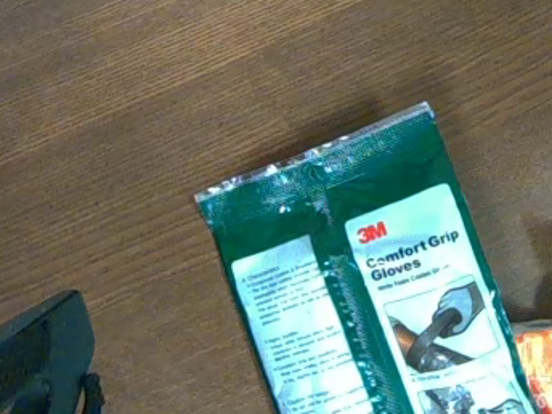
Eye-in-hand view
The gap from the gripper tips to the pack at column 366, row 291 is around 18 centimeters.
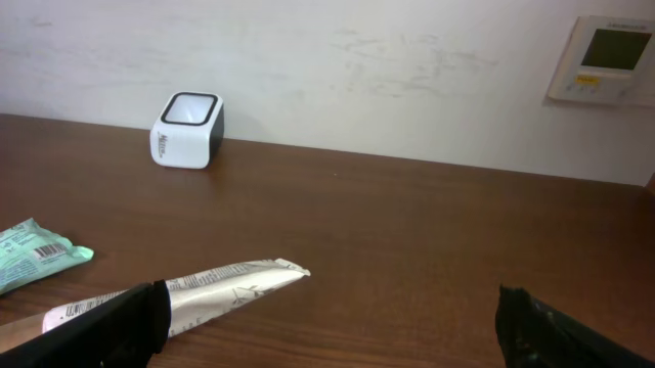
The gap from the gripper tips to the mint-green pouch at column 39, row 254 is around 33 centimeters.
